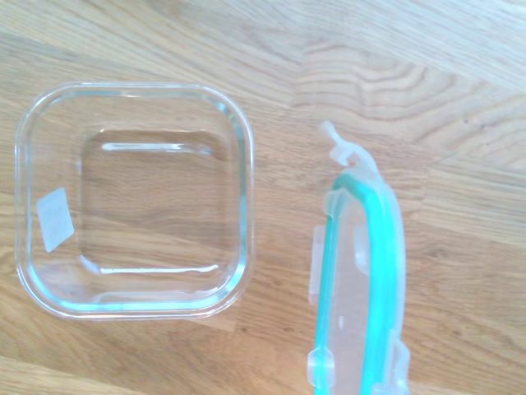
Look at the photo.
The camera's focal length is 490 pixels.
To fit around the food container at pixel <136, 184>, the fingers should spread 13 centimeters.
